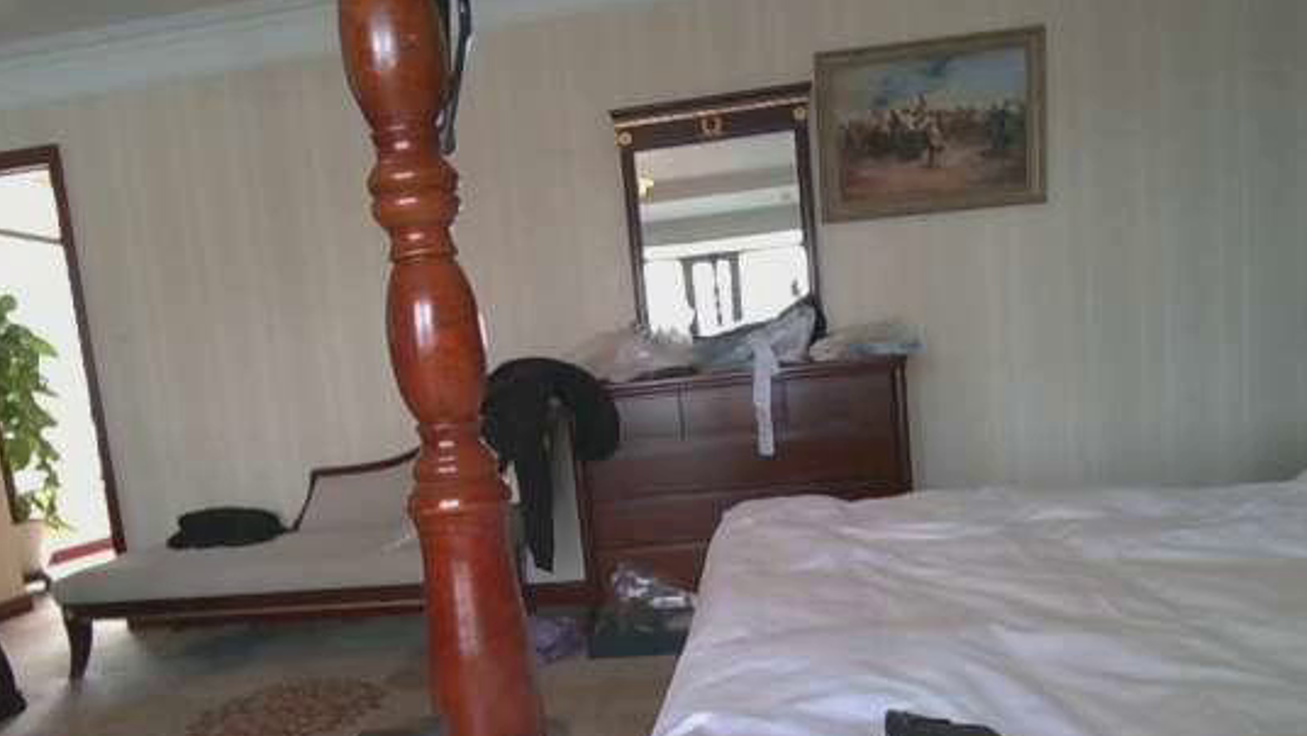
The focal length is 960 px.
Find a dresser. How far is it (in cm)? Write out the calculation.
Location: (688, 461)
Edges: (578, 496), (907, 457)
Span in the image = sqrt((907 - 578)^2 + (496 - 457)^2) = 331 px
True span: about 114.8 cm
Depth = focal length * true span / span in the image = 960 * 114.8 / 331 = 333.0 cm
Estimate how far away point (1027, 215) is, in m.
3.539
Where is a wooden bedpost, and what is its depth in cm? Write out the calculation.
Location: (388, 23)
Edges: (396, 369), (483, 356)
Span in the image = sqrt((483 - 396)^2 + (369 - 356)^2) = 88 px
True span: about 7.1 cm
Depth = focal length * true span / span in the image = 960 * 7.1 / 88 = 77.5 cm
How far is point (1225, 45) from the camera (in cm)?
335.5
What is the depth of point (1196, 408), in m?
3.552
